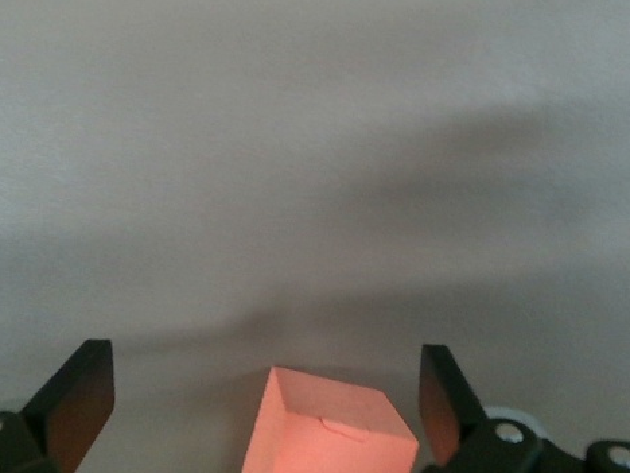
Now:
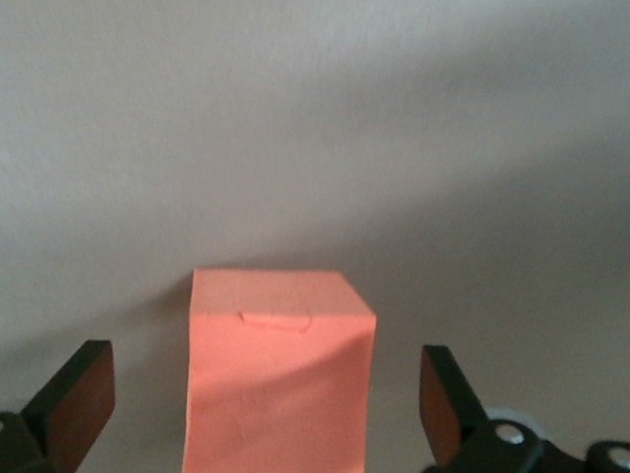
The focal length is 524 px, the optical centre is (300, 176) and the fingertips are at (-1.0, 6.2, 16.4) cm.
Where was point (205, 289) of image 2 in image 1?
[281, 386]
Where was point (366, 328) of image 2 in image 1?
[410, 452]
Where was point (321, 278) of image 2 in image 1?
[371, 396]
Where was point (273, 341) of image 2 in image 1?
[341, 448]
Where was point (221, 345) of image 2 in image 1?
[299, 439]
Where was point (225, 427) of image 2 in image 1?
out of view
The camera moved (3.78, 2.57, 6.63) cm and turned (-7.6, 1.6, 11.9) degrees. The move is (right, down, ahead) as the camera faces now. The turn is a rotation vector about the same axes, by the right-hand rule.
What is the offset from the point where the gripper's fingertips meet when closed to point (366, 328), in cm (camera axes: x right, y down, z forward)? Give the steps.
Match in image 1: (410, 452)
Lens distortion: small
Corrected for the turn = (410, 452) rotated by (7.6, -1.6, -11.9) degrees = (434, 343)
Shift in x = 434 - 366 = 68 px
Pixels from centre = 434 - 300 = 134 px
Depth = (focal length * move right - pixels from centre * move ahead) / shift = (524 * 3.78 - 134 * 6.63) / 68 = (1980.72 - 888.42) / 68 = 1092.3 / 68 = 16.1 cm
Right of the camera = (x - centre x) * depth / focal length = (366 - 300) * 16.1 / 524 = 2.0 cm
Down from the camera = (y - centre y) * depth / focal length = (328 - 176) * 16.1 / 524 = 4.7 cm
From the fingertips = (right, down, depth) - fingertips = (2.0, 4.7, 16.1) - (-1.0, 6.2, 16.4) = (3.0, -1.5, -0.3) cm
Between the fingers? maybe
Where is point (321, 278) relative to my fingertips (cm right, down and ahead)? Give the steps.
Match in image 1: (371, 396)
Lens distortion: small
Corrected for the turn = (371, 396) rotated by (7.6, -1.6, -11.9) degrees = (388, 301)
Shift in x = 388 - 321 = 67 px
Pixels from centre = 388 - 300 = 88 px
Depth = (focal length * move right - pixels from centre * move ahead) / shift = (524 * 3.78 - 88 * 6.63) / 67 = (1980.72 - 583.44) / 67 = 1397.28 / 67 = 20.9 cm
Right of the camera = (x - centre x) * depth / focal length = (321 - 300) * 20.9 / 524 = 0.8 cm
Down from the camera = (y - centre y) * depth / focal length = (278 - 176) * 20.9 / 524 = 4.1 cm
From the fingertips = (right, down, depth) - fingertips = (0.8, 4.1, 20.9) - (-1.0, 6.2, 16.4) = (1.8, -2.1, 4.5) cm
Between the fingers? no
